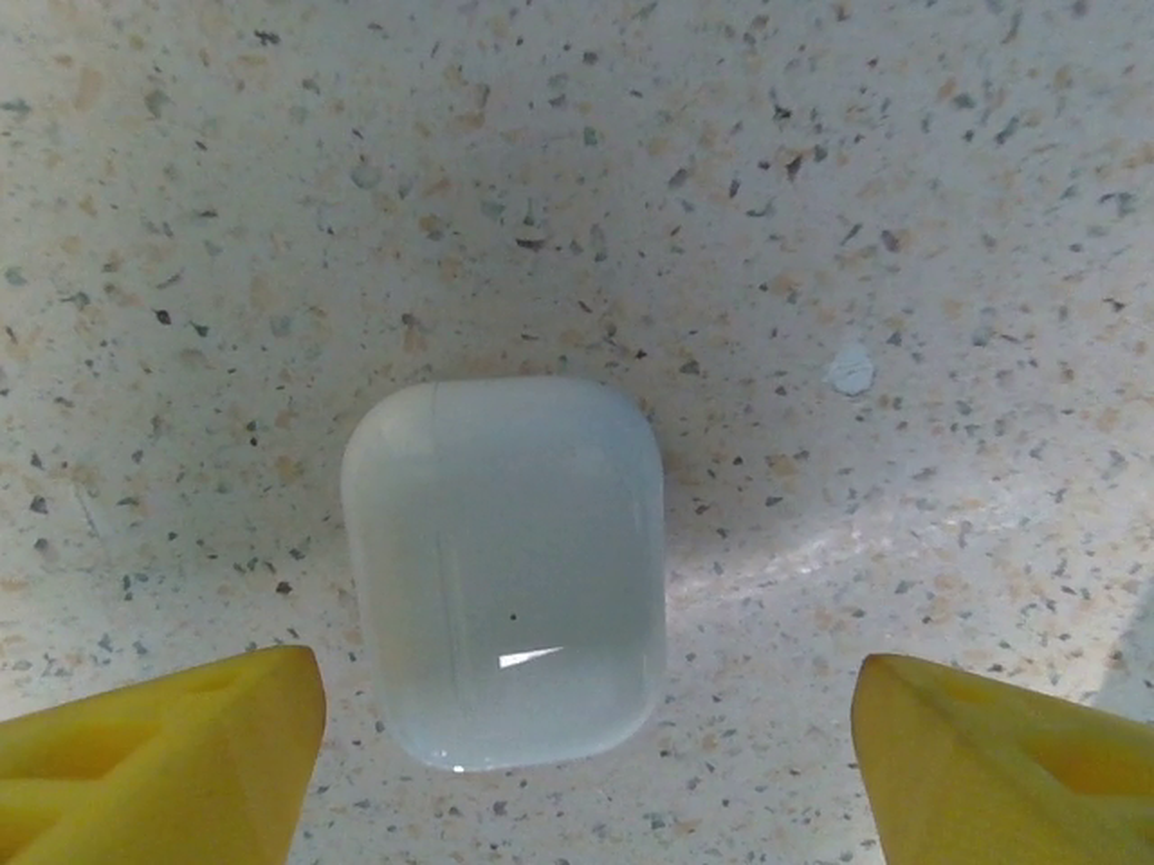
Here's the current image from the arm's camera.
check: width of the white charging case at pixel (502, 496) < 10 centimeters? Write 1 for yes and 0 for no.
1
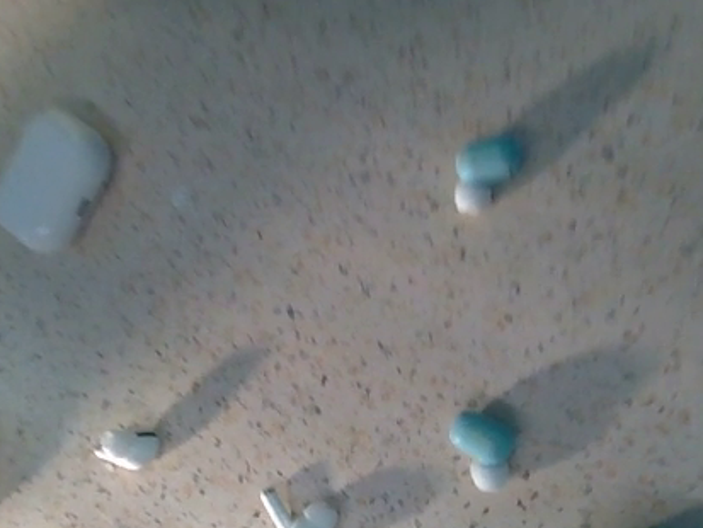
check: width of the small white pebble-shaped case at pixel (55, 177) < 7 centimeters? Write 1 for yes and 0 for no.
1
